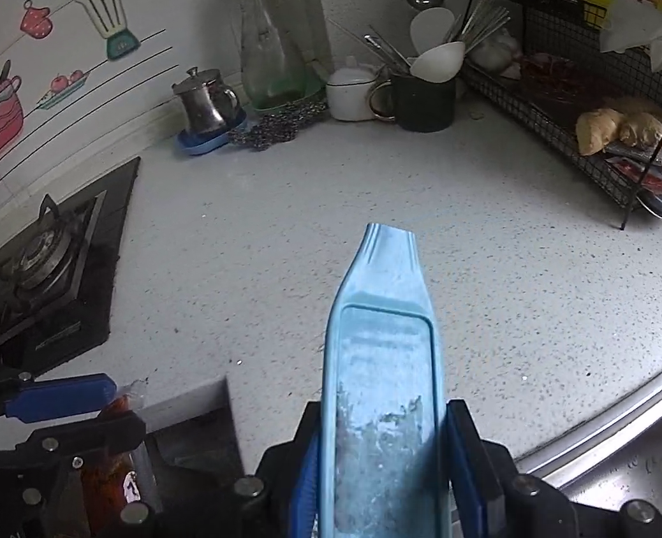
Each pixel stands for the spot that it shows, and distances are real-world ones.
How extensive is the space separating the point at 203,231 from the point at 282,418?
0.244m

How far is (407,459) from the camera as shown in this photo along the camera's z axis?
0.092m

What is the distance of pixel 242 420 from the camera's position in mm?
271

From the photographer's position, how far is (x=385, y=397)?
10.2 cm

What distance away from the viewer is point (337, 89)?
483 mm

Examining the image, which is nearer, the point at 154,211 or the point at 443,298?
the point at 443,298

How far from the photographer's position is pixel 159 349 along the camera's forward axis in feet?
1.089

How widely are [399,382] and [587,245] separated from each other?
299 millimetres

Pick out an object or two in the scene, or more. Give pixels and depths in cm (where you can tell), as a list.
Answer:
- light blue scrubbing brush (381, 406): 10.0 cm
- wire rack (594, 94)

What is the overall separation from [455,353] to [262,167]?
0.339 meters

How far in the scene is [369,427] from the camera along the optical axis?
96mm

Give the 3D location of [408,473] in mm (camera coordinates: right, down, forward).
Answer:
(19, 53, 90)

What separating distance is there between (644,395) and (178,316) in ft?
1.305

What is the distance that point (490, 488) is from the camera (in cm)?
6.6

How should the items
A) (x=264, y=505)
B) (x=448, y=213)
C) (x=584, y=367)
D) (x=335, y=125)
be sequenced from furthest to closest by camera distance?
1. (x=335, y=125)
2. (x=448, y=213)
3. (x=584, y=367)
4. (x=264, y=505)

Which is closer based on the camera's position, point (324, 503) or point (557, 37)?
point (324, 503)

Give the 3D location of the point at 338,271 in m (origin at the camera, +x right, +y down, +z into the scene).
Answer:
(0.006, 0.002, 0.343)

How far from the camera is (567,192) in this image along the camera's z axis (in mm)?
353
